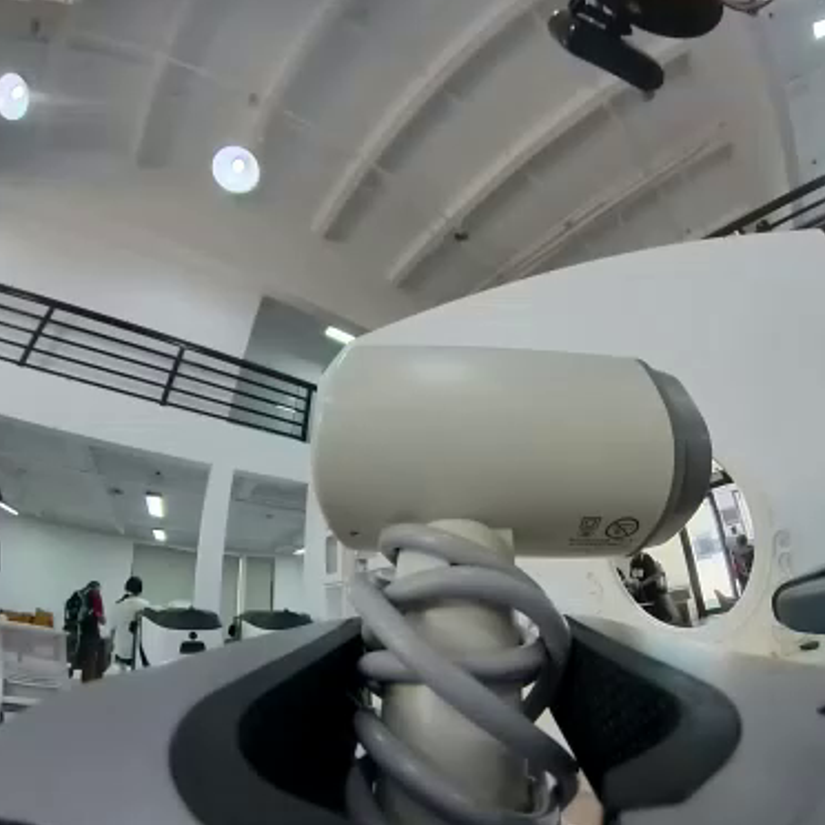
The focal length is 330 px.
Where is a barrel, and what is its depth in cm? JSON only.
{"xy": [504, 442], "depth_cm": 7.8}
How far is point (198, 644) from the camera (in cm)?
162.3
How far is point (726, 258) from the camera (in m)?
0.938
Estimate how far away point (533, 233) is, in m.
4.795
